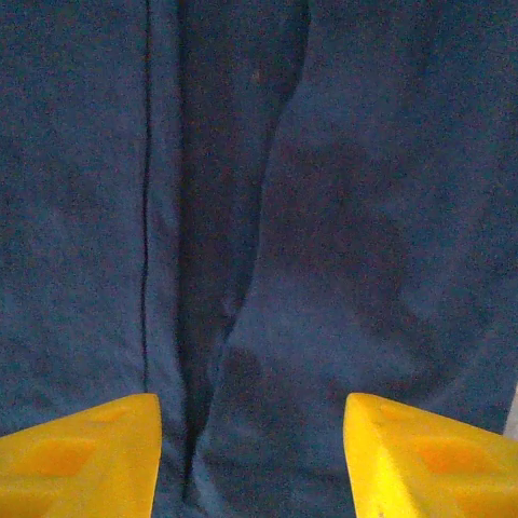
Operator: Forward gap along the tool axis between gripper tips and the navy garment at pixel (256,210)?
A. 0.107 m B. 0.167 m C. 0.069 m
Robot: C.
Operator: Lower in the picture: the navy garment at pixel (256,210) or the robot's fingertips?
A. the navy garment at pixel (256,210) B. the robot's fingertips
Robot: B.
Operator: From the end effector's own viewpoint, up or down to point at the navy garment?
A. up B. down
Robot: A.
